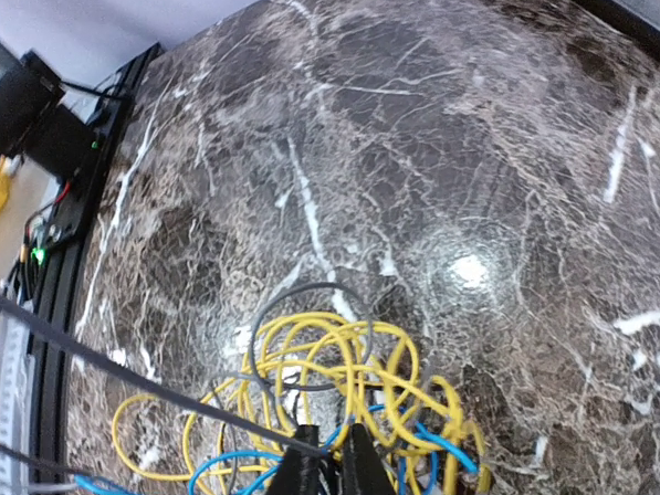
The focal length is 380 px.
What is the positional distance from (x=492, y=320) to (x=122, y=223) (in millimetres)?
249

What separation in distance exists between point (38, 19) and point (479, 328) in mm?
622

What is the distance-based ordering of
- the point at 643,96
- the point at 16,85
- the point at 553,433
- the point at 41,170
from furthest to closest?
1. the point at 41,170
2. the point at 16,85
3. the point at 643,96
4. the point at 553,433

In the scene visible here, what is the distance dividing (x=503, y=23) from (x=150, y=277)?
278 millimetres

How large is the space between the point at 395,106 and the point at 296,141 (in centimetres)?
6.0

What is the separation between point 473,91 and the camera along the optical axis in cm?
18.5

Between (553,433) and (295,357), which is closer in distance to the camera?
(553,433)

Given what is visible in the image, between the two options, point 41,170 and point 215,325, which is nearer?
point 215,325

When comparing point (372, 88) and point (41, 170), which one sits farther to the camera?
point (41, 170)

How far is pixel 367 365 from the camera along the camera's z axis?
0.14 m

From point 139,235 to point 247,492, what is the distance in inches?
7.02

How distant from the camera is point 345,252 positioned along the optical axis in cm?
16.9

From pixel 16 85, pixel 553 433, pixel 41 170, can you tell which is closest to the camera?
pixel 553 433

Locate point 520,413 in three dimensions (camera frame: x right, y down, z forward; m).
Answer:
(0.066, 0.058, 0.112)

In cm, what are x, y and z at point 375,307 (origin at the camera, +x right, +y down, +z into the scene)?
(1.8, 2.4, 15.2)

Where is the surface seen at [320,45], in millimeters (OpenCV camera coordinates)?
(-8, -153, 261)

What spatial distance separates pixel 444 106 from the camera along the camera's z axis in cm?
18.7

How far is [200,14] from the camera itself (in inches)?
15.83

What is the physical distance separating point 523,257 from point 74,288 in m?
0.29

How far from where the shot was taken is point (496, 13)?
0.689 feet

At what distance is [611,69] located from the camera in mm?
157

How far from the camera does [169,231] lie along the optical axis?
0.22m

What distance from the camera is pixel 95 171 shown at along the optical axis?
0.962ft
